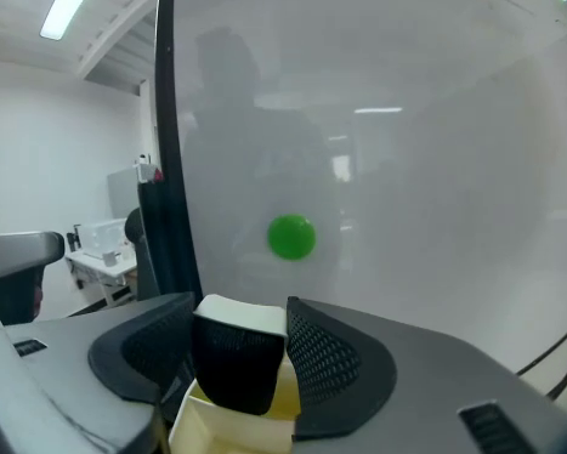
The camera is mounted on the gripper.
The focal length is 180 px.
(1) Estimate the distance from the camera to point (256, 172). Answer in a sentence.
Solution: Point (256, 172) sits about 11.7 cm away.
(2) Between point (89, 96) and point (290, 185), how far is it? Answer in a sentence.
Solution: I get 297.3 cm.
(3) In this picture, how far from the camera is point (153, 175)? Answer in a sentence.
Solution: That's 164.0 cm.
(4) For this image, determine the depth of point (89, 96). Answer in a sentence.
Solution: Its depth is about 111.6 cm.
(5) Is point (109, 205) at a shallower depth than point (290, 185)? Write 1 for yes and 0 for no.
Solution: 0
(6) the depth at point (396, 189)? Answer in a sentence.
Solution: The depth is 11.1 cm.
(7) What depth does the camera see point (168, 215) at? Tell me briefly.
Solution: Close to 12.4 cm.
